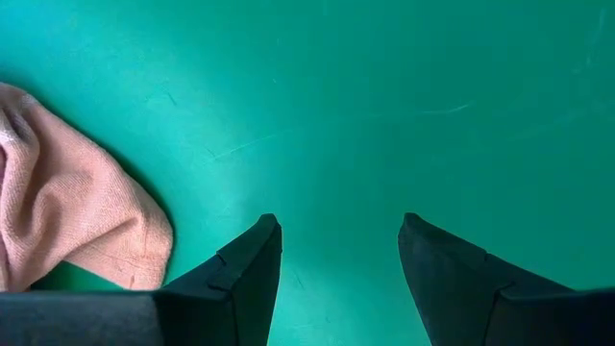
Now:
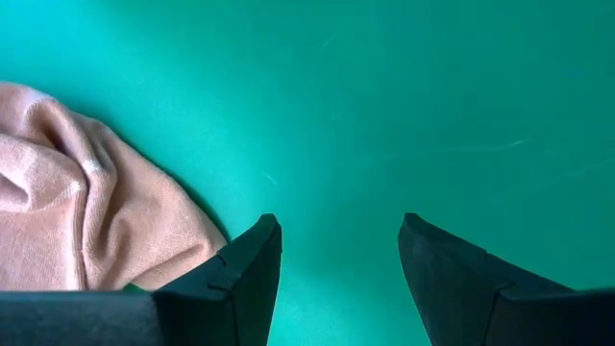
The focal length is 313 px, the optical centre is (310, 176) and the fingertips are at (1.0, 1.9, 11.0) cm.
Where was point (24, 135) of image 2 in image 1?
out of view
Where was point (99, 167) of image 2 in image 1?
[15, 138]
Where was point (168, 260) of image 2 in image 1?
[102, 236]
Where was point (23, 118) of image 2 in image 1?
out of view
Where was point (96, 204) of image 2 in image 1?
[14, 178]
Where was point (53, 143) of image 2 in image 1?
out of view
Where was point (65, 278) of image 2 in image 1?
out of view
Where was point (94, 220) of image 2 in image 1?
[12, 196]
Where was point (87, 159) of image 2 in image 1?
[0, 129]
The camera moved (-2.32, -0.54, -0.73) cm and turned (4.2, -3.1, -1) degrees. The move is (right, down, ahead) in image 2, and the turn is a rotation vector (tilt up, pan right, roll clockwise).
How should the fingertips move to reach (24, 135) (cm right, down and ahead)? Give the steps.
Same point in image 1: out of view, so can't triangulate
Depth by eye ≈ 17.8 cm
Right of the camera ≈ -16.5 cm
Down from the camera ≈ -2.4 cm
Offset = (right, down, depth) - fingertips = (-16.5, -2.4, 17.8) - (1.0, 1.9, 11.0) = (-17.5, -4.3, 6.8) cm
Between the fingers? no
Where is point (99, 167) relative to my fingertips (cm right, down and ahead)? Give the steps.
Same point in image 1: (15, 138)
Lens distortion: small
Without the rotation = (15, 138) rotated by (-4.2, 3.1, 1) degrees = (48, 158)
Shift in x = 48 - 99 = -51 px
Pixels from centre = 48 - 310 = -262 px
Depth = (focal length · move right - pixels from centre · move ahead) / shift = (313 · (-2.32) - (-262) · (-0.73)) / (-51) = (-726.16 - 191.26) / (-51) = -917.42 / (-51) = 18.0 cm
Right of the camera ≈ -12.3 cm
Down from the camera ≈ -0.5 cm
Offset = (right, down, depth) - fingertips = (-12.3, -0.5, 18.0) - (1.0, 1.9, 11.0) = (-13.3, -2.4, 7.0) cm
Between the fingers? no
